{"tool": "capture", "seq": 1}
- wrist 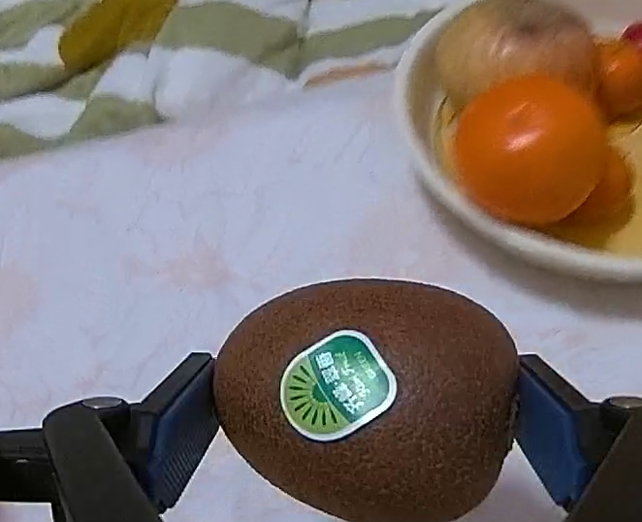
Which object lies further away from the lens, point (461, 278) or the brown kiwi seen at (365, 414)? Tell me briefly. Point (461, 278), by depth.
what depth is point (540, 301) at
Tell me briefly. Approximately 28.3 centimetres.
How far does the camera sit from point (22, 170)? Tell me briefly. Looks like 37.1 centimetres.
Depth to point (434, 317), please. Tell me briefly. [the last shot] I'd estimate 12.6 centimetres.
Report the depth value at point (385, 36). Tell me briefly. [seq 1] It's 69.2 centimetres away.
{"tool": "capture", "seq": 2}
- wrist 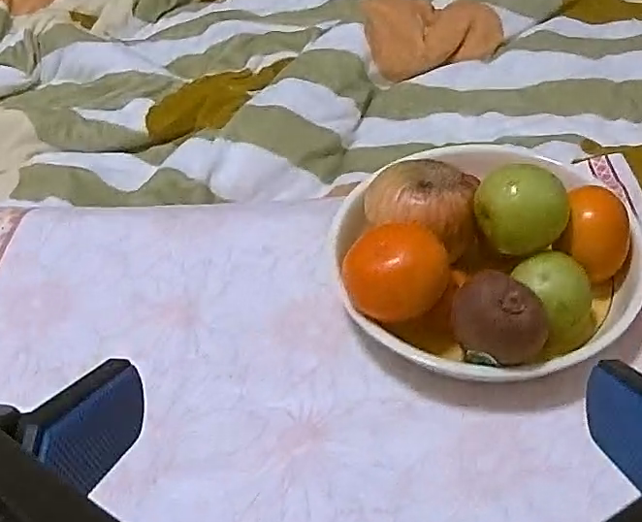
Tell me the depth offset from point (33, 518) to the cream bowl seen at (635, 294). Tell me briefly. 32.4 centimetres, approximately.
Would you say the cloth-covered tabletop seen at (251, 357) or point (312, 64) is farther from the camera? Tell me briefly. Point (312, 64).
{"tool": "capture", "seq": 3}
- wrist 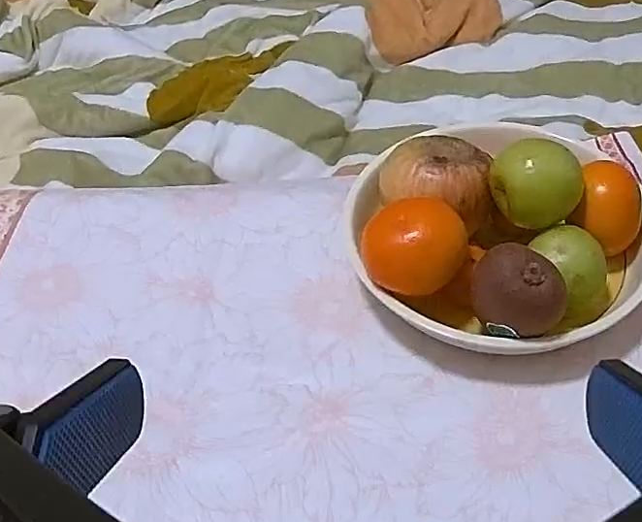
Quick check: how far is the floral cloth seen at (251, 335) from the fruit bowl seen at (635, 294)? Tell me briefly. roughly 22.5 centimetres
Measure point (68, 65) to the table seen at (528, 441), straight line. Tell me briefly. It's about 92.7 centimetres.
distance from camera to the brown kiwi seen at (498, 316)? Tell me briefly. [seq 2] Somewhere near 35.4 centimetres.
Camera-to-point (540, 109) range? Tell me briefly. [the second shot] Roughly 89.1 centimetres.
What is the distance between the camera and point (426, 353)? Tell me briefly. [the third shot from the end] Its depth is about 12.1 centimetres.
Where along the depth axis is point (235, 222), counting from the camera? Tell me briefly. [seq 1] The camera is 32.8 centimetres from point (235, 222).
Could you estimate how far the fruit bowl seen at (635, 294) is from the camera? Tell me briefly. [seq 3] Close to 38.2 centimetres.
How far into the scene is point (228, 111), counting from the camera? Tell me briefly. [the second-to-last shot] About 88.9 centimetres from the camera.
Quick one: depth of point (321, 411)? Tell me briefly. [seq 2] The camera is 40.0 centimetres from point (321, 411).
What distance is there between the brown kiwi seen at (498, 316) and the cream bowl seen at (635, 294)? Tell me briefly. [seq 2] It comes to 10.2 centimetres.
